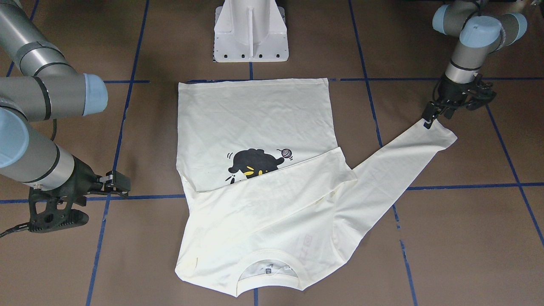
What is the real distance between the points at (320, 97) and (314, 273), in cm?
54.6
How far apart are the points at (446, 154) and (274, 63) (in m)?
0.64
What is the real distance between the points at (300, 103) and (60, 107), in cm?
65.4
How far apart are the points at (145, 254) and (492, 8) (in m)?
1.56
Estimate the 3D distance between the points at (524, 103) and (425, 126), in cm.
41.8
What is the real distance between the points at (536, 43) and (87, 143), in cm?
164.2
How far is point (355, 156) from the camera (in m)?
0.89
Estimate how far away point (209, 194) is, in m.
0.81
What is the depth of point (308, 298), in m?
0.73
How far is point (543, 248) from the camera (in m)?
0.81
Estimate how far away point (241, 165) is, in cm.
86.0
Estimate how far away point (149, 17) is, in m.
1.10
